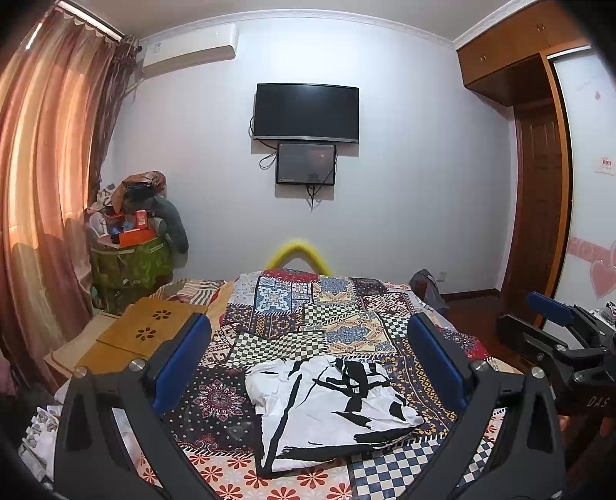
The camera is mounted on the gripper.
Query: Give me the depth of pixel (207, 160). [m]
Result: 1.55 m
Query: How far away from the viewer does pixel (347, 341) sit, in m?
Result: 0.57 m
Query: I'm wondering how far pixel (347, 341) is from pixel (459, 197). [m]
Result: 1.79 m
Query: How far would I have to move to get from pixel (216, 271) to pixel (425, 189) in a straight line, in m?
Result: 1.78 m
Query: Between pixel (207, 160) and pixel (420, 76), what's the distance, in m?
Result: 1.88 m
Query: Is the separation between pixel (425, 189) and the camera under 0.78 m? Reply YES or NO.
Result: NO
Query: How far does the camera sit from pixel (459, 197), in m?
Result: 1.72 m
